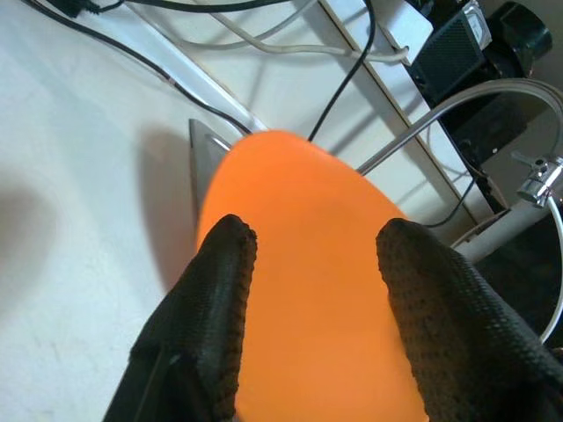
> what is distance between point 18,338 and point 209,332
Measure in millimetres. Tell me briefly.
As the crow flies, point 18,338 to point 209,332 is 116 millimetres.
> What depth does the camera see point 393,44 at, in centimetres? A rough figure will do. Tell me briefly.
The camera is separated from point 393,44 by 46 centimetres.
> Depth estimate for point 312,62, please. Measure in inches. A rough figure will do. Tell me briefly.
Point 312,62 sits 19 inches from the camera.
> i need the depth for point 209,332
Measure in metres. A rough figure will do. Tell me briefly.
Looking through the camera, point 209,332 is about 0.06 metres away.
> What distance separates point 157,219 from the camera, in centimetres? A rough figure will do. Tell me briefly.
The depth of point 157,219 is 25 centimetres.
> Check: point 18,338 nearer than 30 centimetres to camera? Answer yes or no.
Yes
